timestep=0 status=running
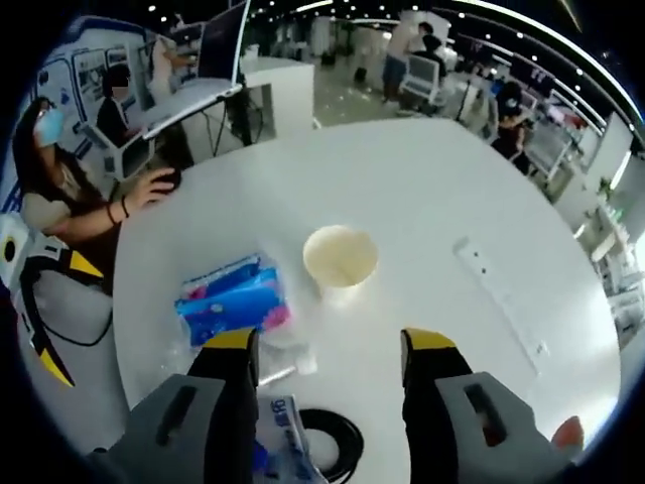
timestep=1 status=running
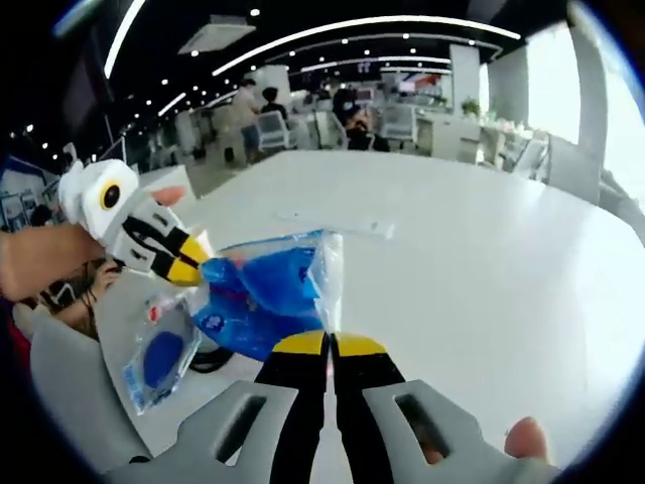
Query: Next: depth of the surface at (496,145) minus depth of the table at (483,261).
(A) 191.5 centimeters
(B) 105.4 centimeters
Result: A
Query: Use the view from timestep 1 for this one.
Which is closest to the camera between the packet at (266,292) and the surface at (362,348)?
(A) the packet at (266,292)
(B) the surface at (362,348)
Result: B
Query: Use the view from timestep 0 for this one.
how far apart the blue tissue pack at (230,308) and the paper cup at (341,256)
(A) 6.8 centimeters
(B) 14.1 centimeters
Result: B
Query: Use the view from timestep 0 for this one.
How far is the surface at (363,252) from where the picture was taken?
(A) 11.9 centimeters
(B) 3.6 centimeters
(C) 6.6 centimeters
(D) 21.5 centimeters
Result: D
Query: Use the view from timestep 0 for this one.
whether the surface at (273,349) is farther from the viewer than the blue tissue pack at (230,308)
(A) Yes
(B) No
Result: B
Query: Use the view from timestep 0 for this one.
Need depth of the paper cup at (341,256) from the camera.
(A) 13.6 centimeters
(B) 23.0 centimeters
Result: B
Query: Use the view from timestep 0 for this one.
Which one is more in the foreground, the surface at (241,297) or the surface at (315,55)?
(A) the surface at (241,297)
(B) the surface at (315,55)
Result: A
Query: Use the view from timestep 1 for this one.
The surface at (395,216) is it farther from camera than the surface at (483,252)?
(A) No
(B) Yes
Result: B
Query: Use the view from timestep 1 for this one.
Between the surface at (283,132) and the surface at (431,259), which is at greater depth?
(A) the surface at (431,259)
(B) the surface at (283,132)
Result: B
